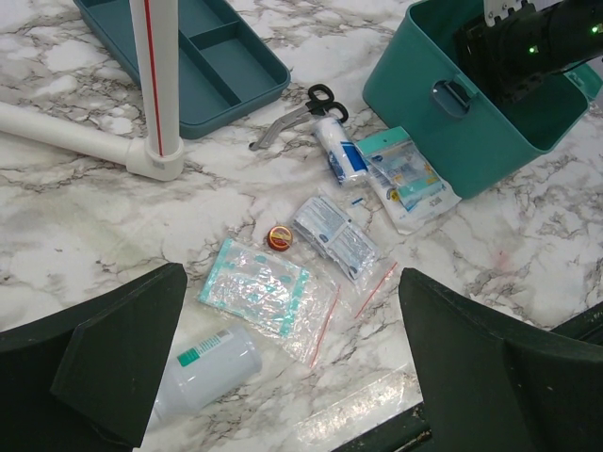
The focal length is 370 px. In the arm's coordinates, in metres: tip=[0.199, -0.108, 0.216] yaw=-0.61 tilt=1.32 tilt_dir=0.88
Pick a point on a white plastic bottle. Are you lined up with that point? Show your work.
White plastic bottle: at (208, 365)
Spot straight below the gripper: (232, 338)
Offset right in the picture: about -0.017 m
Offset up in the picture: about -0.021 m
Picture right, in the arm's axes = (cos(yaw), sin(yaw)) = (cos(-0.61), sin(-0.61)) = (0.820, -0.573)
Picture up, in the arm's axes = (-sin(yaw), cos(yaw)) = (0.573, 0.820)
Move = offset right * picture right + offset up * picture up = -0.017 * (0.820, -0.573) + (-0.021) * (0.573, 0.820) = (-0.026, -0.007) m
New position = tip + move = (0.199, -0.108) + (-0.026, -0.007) = (0.173, -0.115) m
Distance to move = sqrt((-0.026)^2 + (-0.007)^2) = 0.027 m
Lined up (within 0.02 m)? 0.027 >= 0.02, so no
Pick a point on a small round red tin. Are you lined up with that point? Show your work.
Small round red tin: at (279, 238)
Spot straight below the gripper: (232, 338)
Offset right in the picture: about 0.043 m
Offset up in the picture: about 0.104 m
Picture right, in the arm's axes = (cos(yaw), sin(yaw)) = (cos(-0.61), sin(-0.61)) = (0.820, -0.573)
Picture up, in the arm's axes = (-sin(yaw), cos(yaw)) = (0.573, 0.820)
Move = offset right * picture right + offset up * picture up = 0.043 * (0.820, -0.573) + 0.104 * (0.573, 0.820) = (0.095, 0.061) m
New position = tip + move = (0.199, -0.108) + (0.095, 0.061) = (0.294, -0.047) m
Distance to move = sqrt(0.095^2 + 0.061^2) = 0.113 m
Lined up (within 0.02 m)? 0.113 >= 0.02, so no
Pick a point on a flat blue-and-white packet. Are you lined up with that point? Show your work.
Flat blue-and-white packet: at (407, 177)
Spot straight below the gripper: (232, 338)
Offset right in the picture: about 0.186 m
Offset up in the picture: about 0.191 m
Picture right, in the arm's axes = (cos(yaw), sin(yaw)) = (cos(-0.61), sin(-0.61)) = (0.820, -0.573)
Picture up, in the arm's axes = (-sin(yaw), cos(yaw)) = (0.573, 0.820)
Move = offset right * picture right + offset up * picture up = 0.186 * (0.820, -0.573) + 0.191 * (0.573, 0.820) = (0.262, 0.050) m
New position = tip + move = (0.199, -0.108) + (0.262, 0.050) = (0.461, -0.058) m
Distance to move = sqrt(0.262^2 + 0.050^2) = 0.267 m
Lined up (within 0.02 m)? 0.267 >= 0.02, so no
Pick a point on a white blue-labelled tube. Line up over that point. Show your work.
White blue-labelled tube: at (339, 150)
Spot straight below the gripper: (232, 338)
Offset right in the picture: about 0.104 m
Offset up in the picture: about 0.211 m
Picture right, in the arm's axes = (cos(yaw), sin(yaw)) = (cos(-0.61), sin(-0.61)) = (0.820, -0.573)
Picture up, in the arm's axes = (-sin(yaw), cos(yaw)) = (0.573, 0.820)
Move = offset right * picture right + offset up * picture up = 0.104 * (0.820, -0.573) + 0.211 * (0.573, 0.820) = (0.206, 0.113) m
New position = tip + move = (0.199, -0.108) + (0.206, 0.113) = (0.405, 0.005) m
Distance to move = sqrt(0.206^2 + 0.113^2) = 0.235 m
Lined up already (within 0.02 m)? 0.235 >= 0.02, so no
